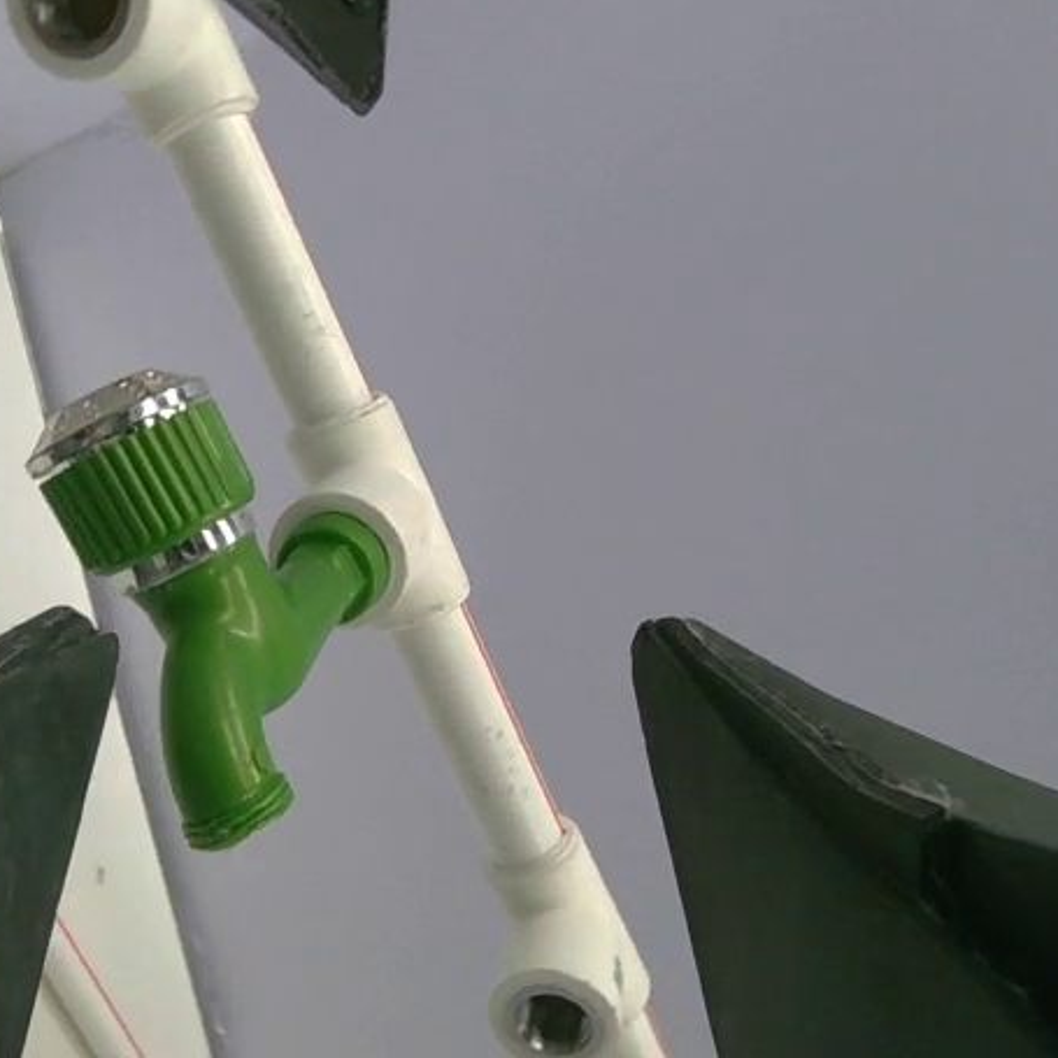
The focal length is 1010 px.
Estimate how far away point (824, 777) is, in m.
0.086
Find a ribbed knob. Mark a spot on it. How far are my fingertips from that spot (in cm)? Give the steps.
Where the fingertips would meet: at (370, 618), depth ≈ 14.9 cm
Ribbed knob: at (138, 470), depth ≈ 18.1 cm
Ahead = object depth - fingertip depth = 18.1 - 14.9 = 3.2 cm
Right of the fingertips ≈ -4.2 cm
Down from the fingertips ≈ -2.3 cm
Total distance = √(ahead² + right² + down²) = √(3.2² + (-4.2)² + (-2.3)²) = 5.8 cm
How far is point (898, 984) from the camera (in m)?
0.074
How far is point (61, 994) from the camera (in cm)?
60.4
